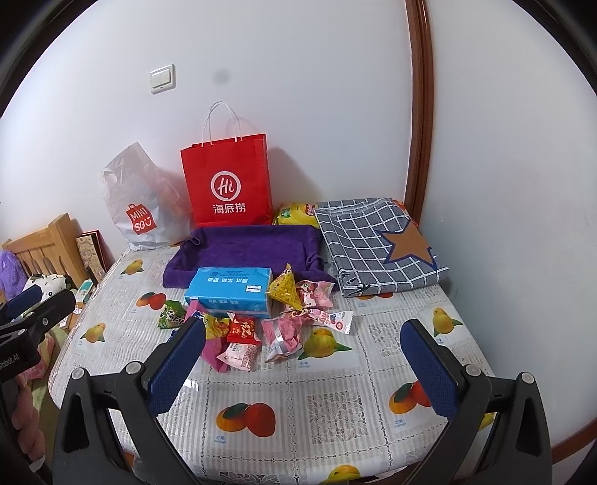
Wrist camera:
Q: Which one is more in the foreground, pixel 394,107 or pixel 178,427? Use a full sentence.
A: Pixel 394,107 and pixel 178,427 differ in depth, and the closer of them is pixel 178,427.
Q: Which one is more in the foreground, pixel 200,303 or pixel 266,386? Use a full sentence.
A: Pixel 200,303 and pixel 266,386 differ in depth, and the closer of them is pixel 266,386.
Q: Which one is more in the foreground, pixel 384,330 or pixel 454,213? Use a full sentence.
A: Pixel 384,330 and pixel 454,213 differ in depth, and the closer of them is pixel 384,330.
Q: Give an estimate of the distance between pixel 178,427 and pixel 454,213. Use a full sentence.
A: The actual distance between pixel 178,427 and pixel 454,213 is close to 30.4 inches.
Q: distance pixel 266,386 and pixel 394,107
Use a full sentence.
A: A straight line from pixel 266,386 to pixel 394,107 would be 31.0 inches long.
